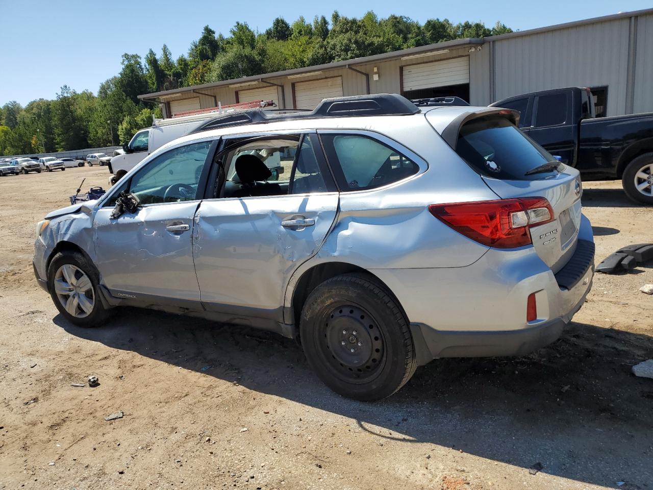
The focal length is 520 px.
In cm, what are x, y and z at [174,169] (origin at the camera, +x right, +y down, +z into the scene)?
(-131, -65, 445)

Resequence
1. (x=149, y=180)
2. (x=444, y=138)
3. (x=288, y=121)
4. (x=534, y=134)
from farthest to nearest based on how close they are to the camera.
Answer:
(x=534, y=134)
(x=149, y=180)
(x=288, y=121)
(x=444, y=138)

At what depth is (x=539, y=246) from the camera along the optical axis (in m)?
2.92

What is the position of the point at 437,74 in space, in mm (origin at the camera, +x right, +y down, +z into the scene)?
(4456, -6801, 20766)

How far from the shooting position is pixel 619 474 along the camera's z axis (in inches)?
102

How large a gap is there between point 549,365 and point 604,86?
52.1ft

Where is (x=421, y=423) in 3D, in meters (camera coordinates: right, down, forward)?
(0.58, 1.09, 3.17)

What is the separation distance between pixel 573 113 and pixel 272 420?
8610mm

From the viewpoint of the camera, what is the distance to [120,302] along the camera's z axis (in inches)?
187

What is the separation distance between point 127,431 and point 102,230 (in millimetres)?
1974

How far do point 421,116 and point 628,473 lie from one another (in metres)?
2.28

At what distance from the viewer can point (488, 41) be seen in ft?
60.8

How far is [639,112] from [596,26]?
3031 millimetres

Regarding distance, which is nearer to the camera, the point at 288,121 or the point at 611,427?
the point at 611,427

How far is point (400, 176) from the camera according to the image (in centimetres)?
317

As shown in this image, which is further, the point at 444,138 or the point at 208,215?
the point at 208,215

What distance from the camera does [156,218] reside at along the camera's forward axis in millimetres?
4230

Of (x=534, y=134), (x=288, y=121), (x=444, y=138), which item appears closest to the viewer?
(x=444, y=138)

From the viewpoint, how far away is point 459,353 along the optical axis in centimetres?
304

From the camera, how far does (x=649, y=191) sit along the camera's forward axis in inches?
349

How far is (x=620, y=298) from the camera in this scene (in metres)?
4.87

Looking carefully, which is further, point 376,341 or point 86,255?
point 86,255

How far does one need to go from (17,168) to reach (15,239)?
4463 cm
